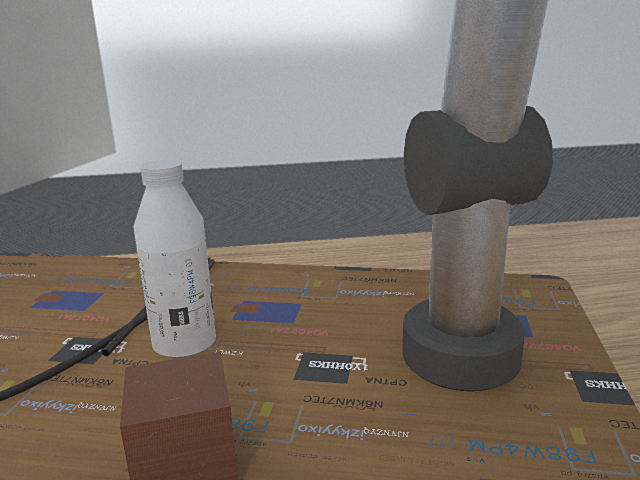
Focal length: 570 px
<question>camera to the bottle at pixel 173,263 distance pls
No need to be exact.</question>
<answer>Around 428 millimeters</answer>
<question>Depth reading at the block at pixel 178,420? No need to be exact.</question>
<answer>Around 299 millimeters</answer>
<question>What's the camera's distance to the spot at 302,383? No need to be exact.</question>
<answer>Around 417 millimeters</answer>
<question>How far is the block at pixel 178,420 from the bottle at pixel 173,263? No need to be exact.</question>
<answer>Around 154 millimeters</answer>
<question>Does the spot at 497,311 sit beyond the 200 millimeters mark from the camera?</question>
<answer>Yes</answer>
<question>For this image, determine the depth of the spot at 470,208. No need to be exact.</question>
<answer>Around 370 millimeters</answer>
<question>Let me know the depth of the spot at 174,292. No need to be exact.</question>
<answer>Around 436 millimeters</answer>
